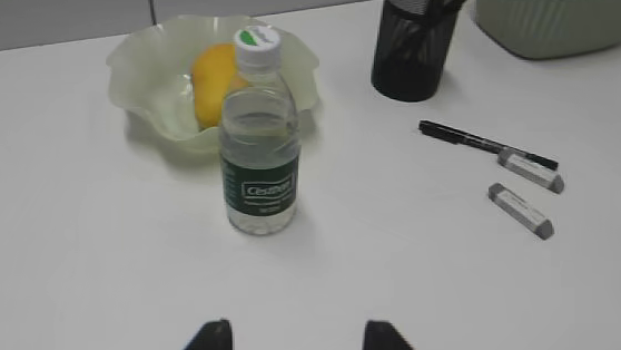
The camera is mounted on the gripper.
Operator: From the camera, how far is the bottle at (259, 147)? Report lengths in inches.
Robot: 15.7 inches
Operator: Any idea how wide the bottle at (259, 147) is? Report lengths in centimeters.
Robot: 5.8 centimeters
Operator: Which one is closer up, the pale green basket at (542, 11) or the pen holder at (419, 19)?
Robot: The pen holder
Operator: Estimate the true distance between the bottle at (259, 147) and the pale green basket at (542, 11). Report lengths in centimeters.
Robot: 43.0 centimeters
